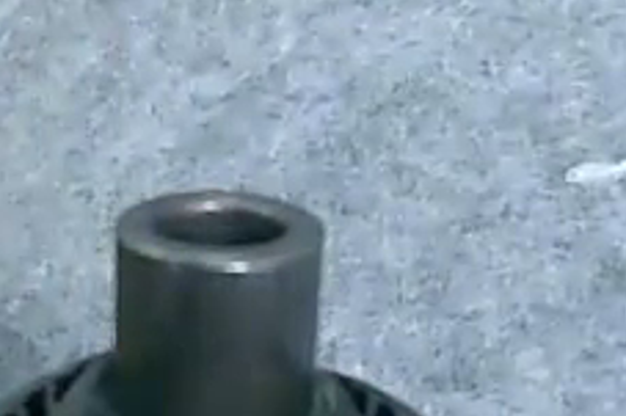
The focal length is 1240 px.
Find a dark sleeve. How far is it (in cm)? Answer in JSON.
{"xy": [210, 329], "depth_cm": 11.3}
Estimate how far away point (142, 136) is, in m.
0.232
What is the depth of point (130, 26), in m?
0.239
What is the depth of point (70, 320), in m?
0.225
